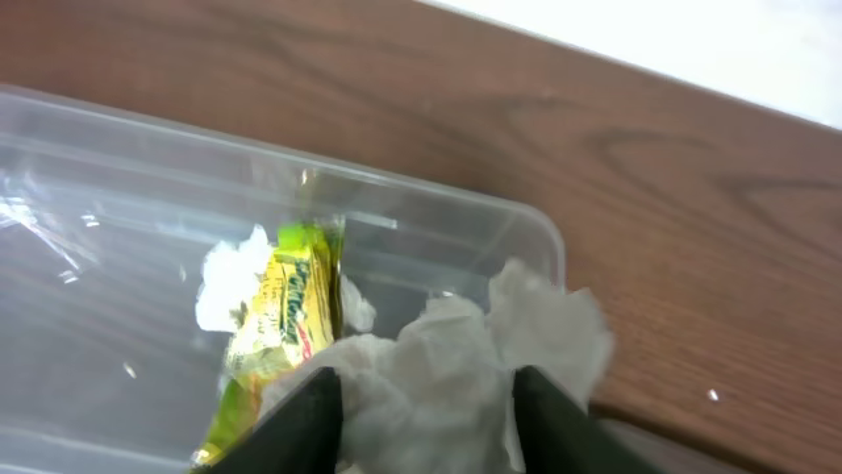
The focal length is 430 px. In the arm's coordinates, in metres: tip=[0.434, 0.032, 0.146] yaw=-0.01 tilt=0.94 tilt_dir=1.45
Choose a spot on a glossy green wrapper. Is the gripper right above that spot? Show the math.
Glossy green wrapper: at (283, 316)
Going straight down, the gripper lands at: (380, 427)
Offset right in the image: about -0.048 m
Offset up in the image: about 0.043 m
Image right, in the arm's axes = (cos(yaw), sin(yaw)) = (cos(-0.01), sin(-0.01)) = (1.000, -0.010)
Image up, in the arm's axes = (-sin(yaw), cos(yaw)) = (0.010, 1.000)
Move = offset right * image right + offset up * image up = -0.048 * (1.000, -0.010) + 0.043 * (0.010, 1.000) = (-0.048, 0.043) m
New position = tip + move = (0.434, 0.032) + (-0.048, 0.043) = (0.386, 0.075) m
Distance to move = sqrt((-0.048)^2 + 0.043^2) = 0.064 m
Lined up (within 0.02 m)? 0.064 >= 0.02, so no
